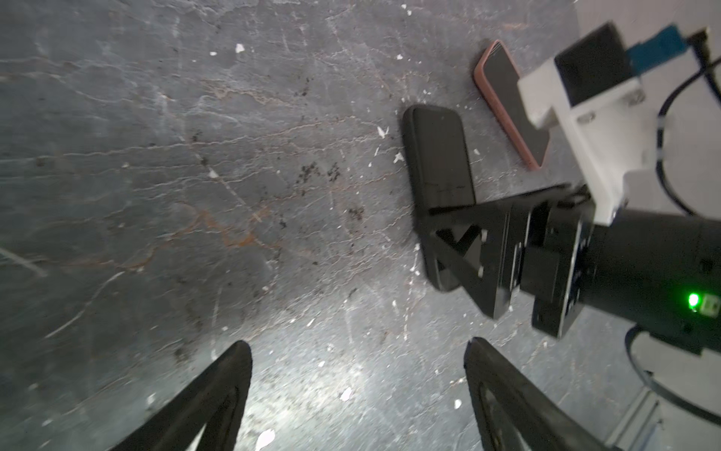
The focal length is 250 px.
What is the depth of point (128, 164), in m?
0.125
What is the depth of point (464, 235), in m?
0.193
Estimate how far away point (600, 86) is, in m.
0.130
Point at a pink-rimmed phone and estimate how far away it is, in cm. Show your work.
Pixel: (507, 101)
Edges: (483, 52), (541, 165)
Size in the image = √((541 − 483)² + (165 − 52)²) = 127 px
True size ≈ 15.1 cm
Depth = focal length × true size ÷ size in the image = 250 × 15.1 ÷ 127 = 29.7 cm
